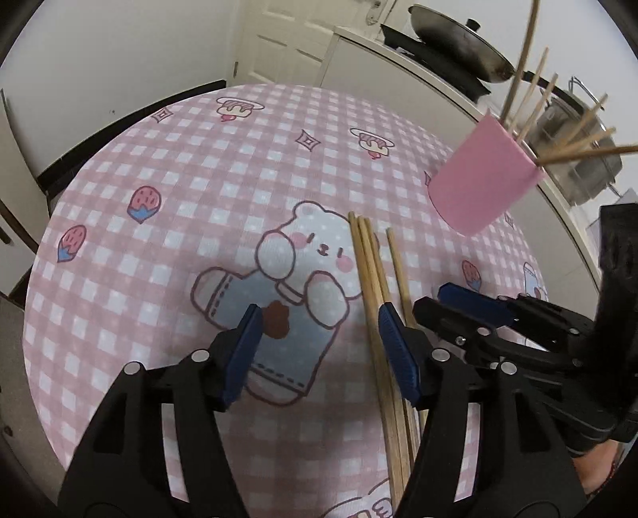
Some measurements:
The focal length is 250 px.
I need to know which is nearer the camera, pixel column 512, row 134 or pixel column 494, row 340.

pixel column 494, row 340

What's the distance from my viewpoint to pixel column 316, row 62?

roughly 92.8 centimetres

Distance of pixel column 458, row 418 from camera < 3 centimetres? (Y/N)

N

So how much further back is pixel column 278, row 106 than pixel column 339, row 212, then?

roughly 5.4 centimetres

Distance of pixel column 494, row 340 relative to pixel column 278, row 106?

roughly 27.8 centimetres

So how far away from us is pixel column 401, row 246 in this picture?

roughly 18.6 centimetres

Compute the norm of the vector from pixel column 458, row 418 to pixel column 339, row 212.

roughly 15.6 centimetres

